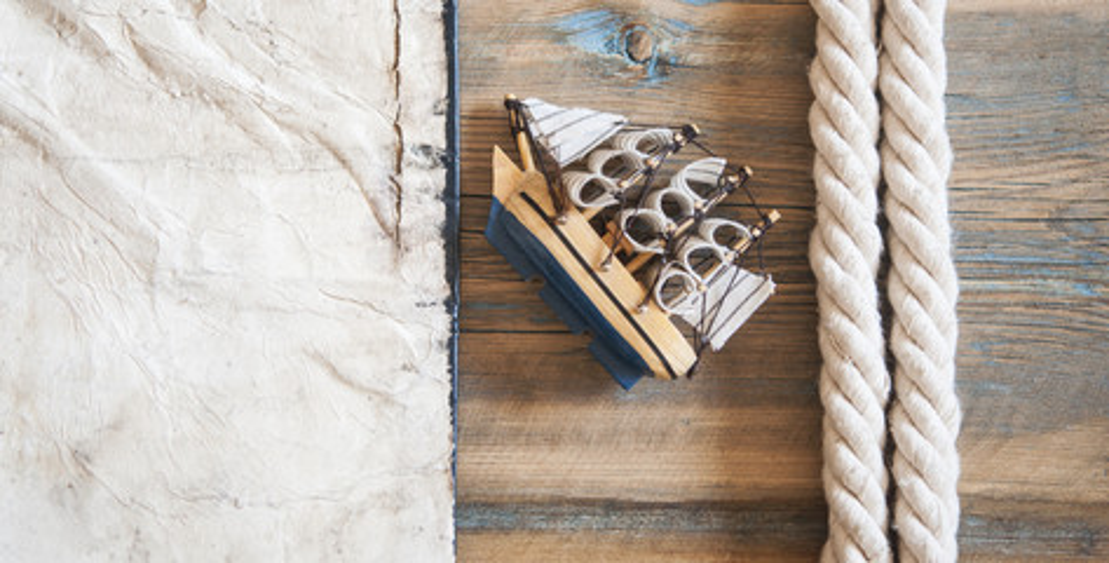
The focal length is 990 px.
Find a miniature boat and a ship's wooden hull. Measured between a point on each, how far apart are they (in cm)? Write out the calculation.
Miniature boat: at (627, 235), depth ≈ 30.3 cm
Ship's wooden hull: at (582, 280), depth ≈ 30.4 cm
Difference in the image plane ≈ 1.9 cm
Depth difference = 30.4 - 30.3 = 0.1 cm
Total distance = √(difference in the image plane² + depth difference²) = √(1.9² + 0.1²) = 1.9 cm
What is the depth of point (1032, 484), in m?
0.33
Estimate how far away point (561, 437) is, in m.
0.32
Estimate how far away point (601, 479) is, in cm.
32.3
